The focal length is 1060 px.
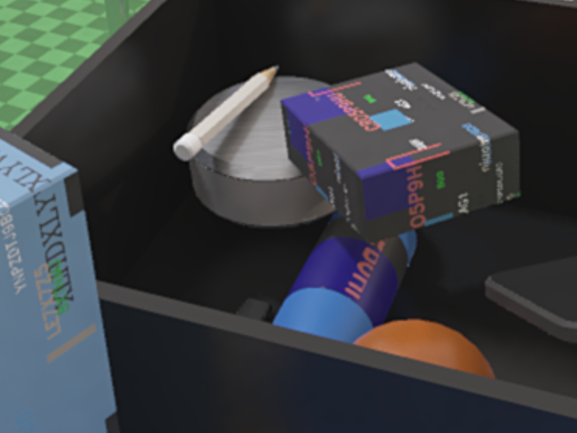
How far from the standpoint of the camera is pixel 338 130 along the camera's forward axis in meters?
0.42

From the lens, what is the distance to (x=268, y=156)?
475mm

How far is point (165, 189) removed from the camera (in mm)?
543

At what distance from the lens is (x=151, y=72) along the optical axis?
1.638 feet

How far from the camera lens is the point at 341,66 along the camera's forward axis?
549 millimetres

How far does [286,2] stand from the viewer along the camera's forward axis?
0.54 m
